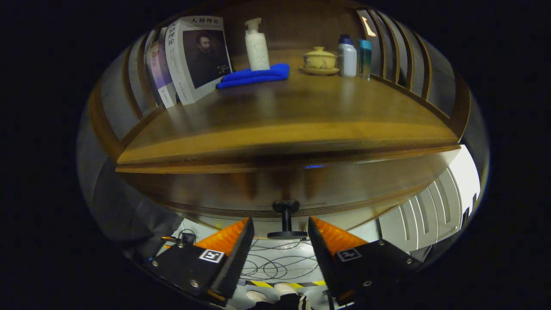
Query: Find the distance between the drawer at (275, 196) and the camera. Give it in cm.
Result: 11.3
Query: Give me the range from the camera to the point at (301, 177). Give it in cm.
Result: 9.3
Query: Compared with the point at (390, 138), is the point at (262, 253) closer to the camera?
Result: No.
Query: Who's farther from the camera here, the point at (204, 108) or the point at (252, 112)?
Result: point at (204, 108)
